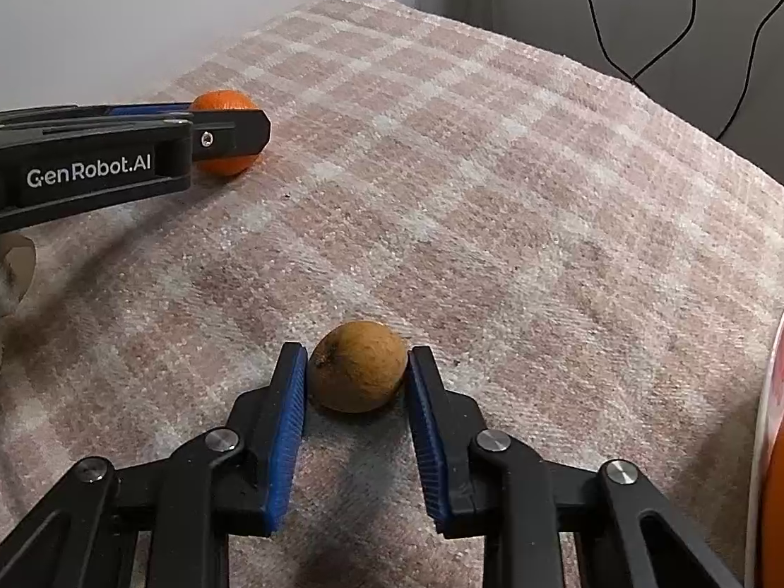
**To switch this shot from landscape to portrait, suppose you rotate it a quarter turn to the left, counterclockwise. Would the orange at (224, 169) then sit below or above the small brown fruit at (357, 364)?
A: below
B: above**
A

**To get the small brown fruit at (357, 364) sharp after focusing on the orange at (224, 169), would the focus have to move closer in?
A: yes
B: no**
A

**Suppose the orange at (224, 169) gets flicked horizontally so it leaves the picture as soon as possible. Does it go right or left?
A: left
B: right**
A

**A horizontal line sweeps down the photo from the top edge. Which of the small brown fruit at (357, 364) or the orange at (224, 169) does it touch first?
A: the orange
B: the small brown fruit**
A

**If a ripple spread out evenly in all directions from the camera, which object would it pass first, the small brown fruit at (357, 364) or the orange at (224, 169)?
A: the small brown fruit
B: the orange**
A

